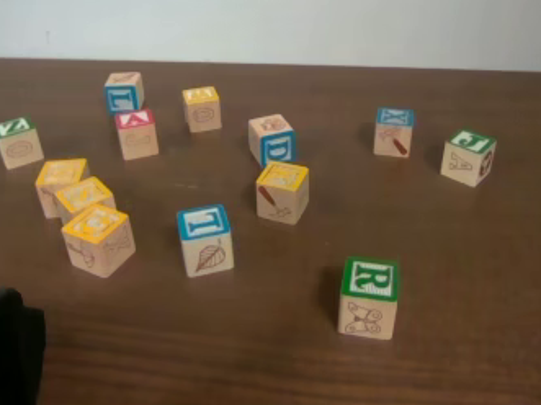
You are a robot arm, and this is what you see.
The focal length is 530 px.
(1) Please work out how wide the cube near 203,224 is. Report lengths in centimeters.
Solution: 3.0 cm.
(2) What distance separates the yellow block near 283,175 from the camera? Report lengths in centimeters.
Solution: 38.1 cm.
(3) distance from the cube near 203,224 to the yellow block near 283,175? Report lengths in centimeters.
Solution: 7.4 cm.
